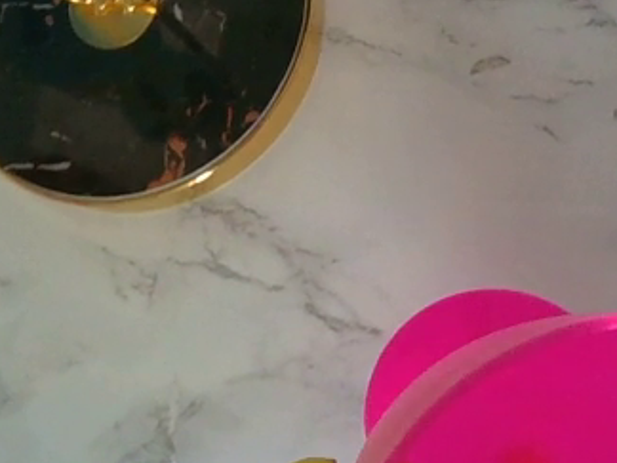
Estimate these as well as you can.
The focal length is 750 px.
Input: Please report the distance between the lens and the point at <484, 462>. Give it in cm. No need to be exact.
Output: Approx. 11 centimetres.
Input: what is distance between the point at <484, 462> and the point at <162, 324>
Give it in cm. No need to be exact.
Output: Approx. 20 centimetres.
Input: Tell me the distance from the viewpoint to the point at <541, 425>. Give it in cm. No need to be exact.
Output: Approx. 11 centimetres.
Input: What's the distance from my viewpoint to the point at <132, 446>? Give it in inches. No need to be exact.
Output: Approx. 11 inches.
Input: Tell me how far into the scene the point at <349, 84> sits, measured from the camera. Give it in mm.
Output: Approx. 282 millimetres.
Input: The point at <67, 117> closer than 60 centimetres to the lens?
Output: Yes.
